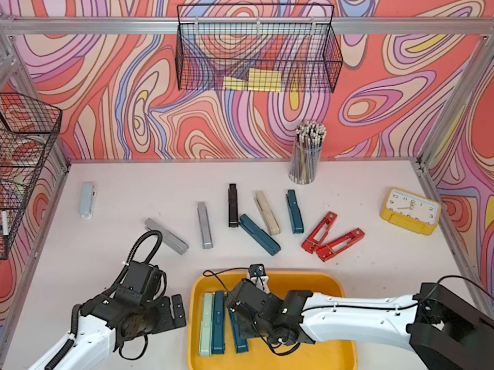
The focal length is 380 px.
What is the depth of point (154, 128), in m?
1.177
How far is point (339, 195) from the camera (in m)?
1.144
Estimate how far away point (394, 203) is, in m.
1.092
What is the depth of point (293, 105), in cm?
112.6
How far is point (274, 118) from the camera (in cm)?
116.1
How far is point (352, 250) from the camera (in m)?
1.017
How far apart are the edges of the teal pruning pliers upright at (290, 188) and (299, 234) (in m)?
0.149
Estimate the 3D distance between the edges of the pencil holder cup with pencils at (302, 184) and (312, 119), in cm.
20.1
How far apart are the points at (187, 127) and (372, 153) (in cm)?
61.9
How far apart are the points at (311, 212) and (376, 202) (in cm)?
20.9
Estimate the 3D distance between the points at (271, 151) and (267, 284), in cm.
55.9
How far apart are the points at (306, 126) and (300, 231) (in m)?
0.297
